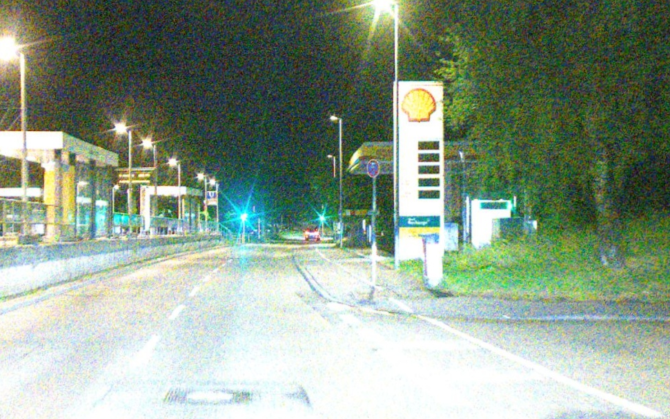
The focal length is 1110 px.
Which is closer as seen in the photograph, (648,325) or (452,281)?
(648,325)

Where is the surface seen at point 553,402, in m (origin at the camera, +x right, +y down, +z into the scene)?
(1.86, 1.57, 9.65)

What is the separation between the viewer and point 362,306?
21.9 metres

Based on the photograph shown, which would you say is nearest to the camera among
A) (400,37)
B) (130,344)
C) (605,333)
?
(130,344)

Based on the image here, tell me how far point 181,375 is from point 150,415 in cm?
231

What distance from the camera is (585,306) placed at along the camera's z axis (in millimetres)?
19816

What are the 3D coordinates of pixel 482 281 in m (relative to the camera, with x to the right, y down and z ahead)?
(3.11, 1.45, 23.76)

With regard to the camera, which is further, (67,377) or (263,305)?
(263,305)

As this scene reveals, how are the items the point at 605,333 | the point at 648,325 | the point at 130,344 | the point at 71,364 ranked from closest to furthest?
the point at 71,364 → the point at 130,344 → the point at 605,333 → the point at 648,325

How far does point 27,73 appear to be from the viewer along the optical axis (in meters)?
24.0

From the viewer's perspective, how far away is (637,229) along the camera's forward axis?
85.4 ft

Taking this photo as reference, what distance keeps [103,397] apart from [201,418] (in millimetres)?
1401

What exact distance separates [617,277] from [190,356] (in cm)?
1135

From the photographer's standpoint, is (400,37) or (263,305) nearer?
(263,305)

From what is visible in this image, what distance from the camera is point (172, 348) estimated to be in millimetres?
13536

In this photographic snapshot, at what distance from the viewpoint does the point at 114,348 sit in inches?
523

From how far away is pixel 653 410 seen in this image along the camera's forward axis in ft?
29.9

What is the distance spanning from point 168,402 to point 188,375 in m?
1.72

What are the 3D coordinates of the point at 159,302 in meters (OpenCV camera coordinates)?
(-3.37, 1.71, 21.22)

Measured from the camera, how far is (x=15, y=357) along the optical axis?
12.4 meters

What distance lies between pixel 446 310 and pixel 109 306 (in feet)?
20.2

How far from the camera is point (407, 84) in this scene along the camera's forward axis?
128ft

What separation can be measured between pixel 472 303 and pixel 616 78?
15.9 feet
